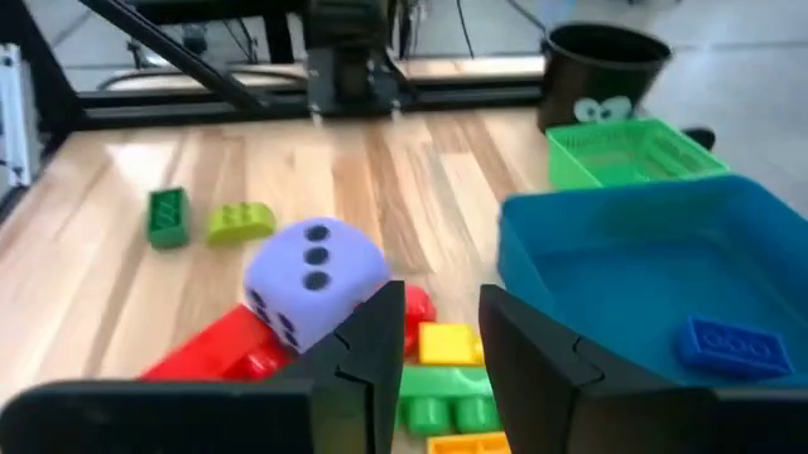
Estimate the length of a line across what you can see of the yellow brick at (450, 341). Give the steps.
Actual size ≈ 3.0 cm
Endpoints: (450, 323), (450, 365)
Apparent size = 365 − 323 = 42 px
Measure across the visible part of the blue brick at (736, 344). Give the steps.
Actual size ≈ 4.0 cm
Endpoints: (729, 378), (740, 327)
Apparent size = √((740 − 729)² + (378 − 327)²) = 52 px
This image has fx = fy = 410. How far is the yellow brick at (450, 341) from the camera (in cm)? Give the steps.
Depth = focal length × actual size / apparent size = 410 × 3.0 / 42 = 29.3 cm
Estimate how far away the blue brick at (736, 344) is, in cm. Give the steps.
Depth = focal length × actual size / apparent size = 410 × 4.0 / 52 = 31.5 cm
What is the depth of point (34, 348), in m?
0.30
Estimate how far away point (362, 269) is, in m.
0.27
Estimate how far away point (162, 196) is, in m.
0.40
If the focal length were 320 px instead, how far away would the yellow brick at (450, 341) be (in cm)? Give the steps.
Depth = focal length × actual size / apparent size = 320 × 3.0 / 42 = 22.9 cm
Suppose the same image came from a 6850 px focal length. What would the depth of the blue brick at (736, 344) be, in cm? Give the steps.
Depth = focal length × actual size / apparent size = 6850 × 4.0 / 52 = 526.9 cm
